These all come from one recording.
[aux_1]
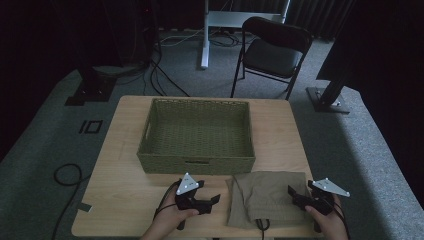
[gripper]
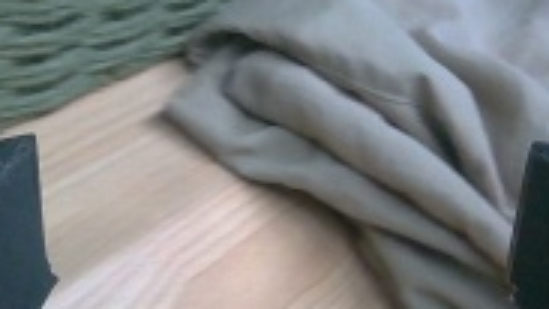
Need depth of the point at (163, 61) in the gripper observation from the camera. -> Maybe 21.5 cm.
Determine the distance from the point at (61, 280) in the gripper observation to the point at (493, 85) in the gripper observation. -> Looks like 14.7 cm.
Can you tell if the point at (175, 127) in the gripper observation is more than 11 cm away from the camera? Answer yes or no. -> Yes
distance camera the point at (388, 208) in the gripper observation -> It's about 18.5 cm away.
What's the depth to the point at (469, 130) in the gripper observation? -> It's about 20.1 cm away.
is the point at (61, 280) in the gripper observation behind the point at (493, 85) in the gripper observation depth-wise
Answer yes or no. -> No
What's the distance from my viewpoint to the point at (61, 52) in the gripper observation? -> It's 17.0 cm away.
